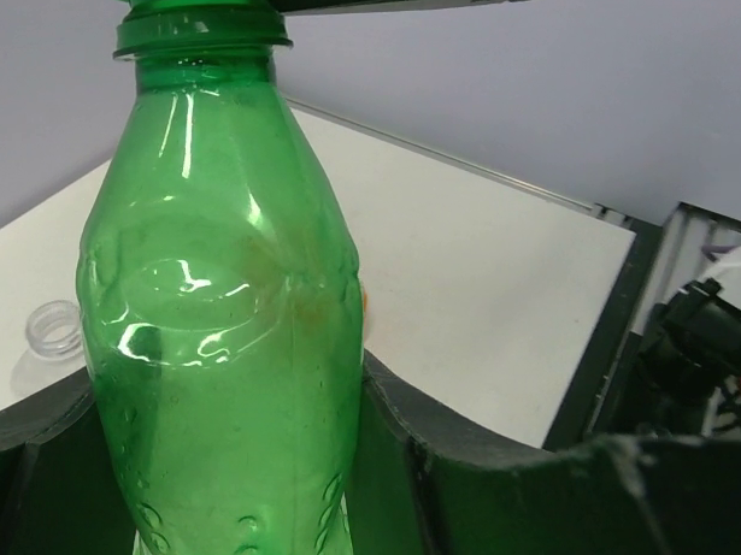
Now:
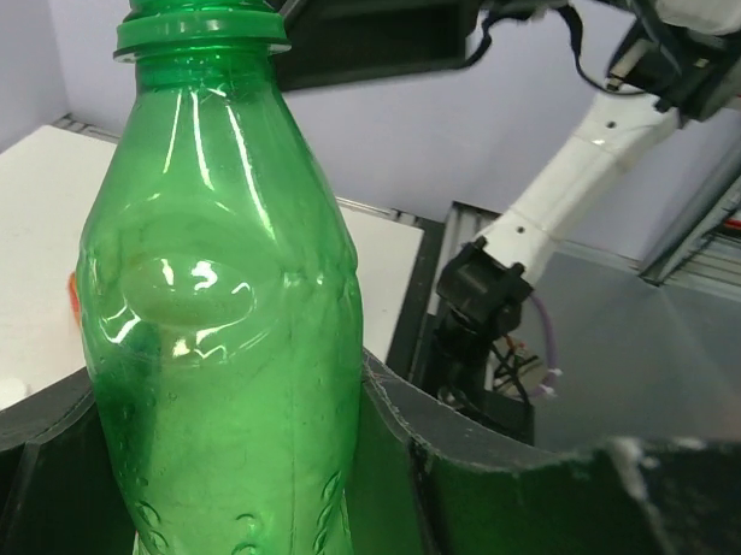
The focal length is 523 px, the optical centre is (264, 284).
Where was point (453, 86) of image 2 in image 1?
[715, 60]
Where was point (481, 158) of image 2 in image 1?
[734, 153]
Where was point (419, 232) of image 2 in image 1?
[630, 235]
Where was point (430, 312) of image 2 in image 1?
[634, 330]
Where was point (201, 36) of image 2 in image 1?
moved
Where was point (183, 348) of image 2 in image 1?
moved
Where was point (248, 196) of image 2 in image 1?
moved
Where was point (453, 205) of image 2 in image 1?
[679, 206]
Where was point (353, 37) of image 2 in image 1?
moved
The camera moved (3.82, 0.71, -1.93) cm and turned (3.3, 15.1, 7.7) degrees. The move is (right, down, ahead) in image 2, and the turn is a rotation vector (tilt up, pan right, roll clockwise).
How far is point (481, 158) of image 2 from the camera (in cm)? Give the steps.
Match in image 1: (734, 153)
Lens distortion: too large to triangulate
Estimated depth: about 77.1 cm
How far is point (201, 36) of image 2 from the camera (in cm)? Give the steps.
Match in image 1: it moved, so can't triangulate
Estimated depth: about 8.0 cm
